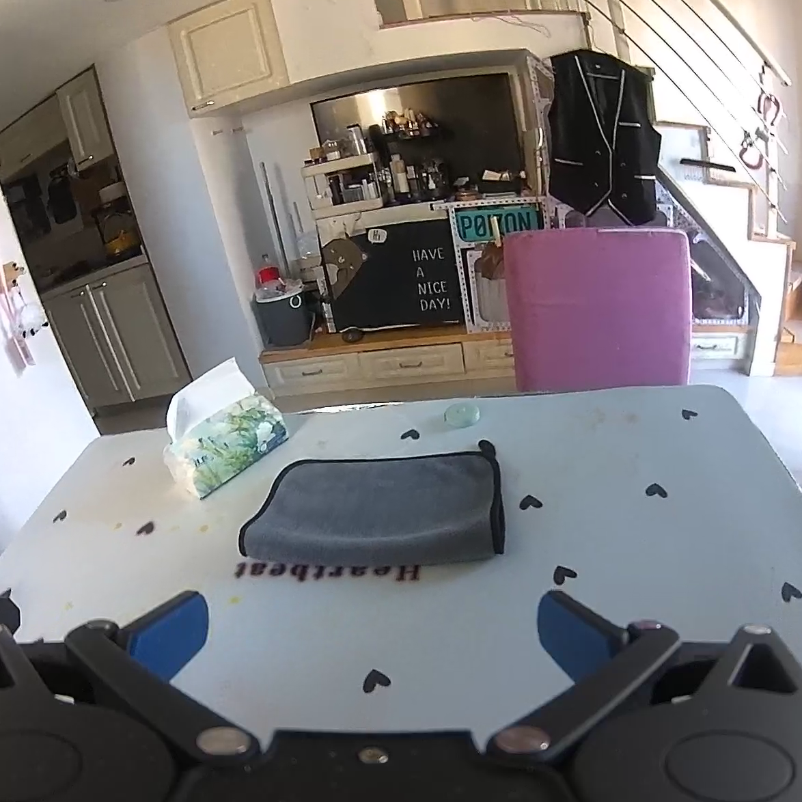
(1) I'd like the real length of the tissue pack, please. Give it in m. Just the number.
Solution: 0.18
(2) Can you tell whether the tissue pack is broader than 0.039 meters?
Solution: yes
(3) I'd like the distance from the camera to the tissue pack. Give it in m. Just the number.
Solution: 0.72
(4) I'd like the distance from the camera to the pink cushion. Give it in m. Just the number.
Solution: 1.75
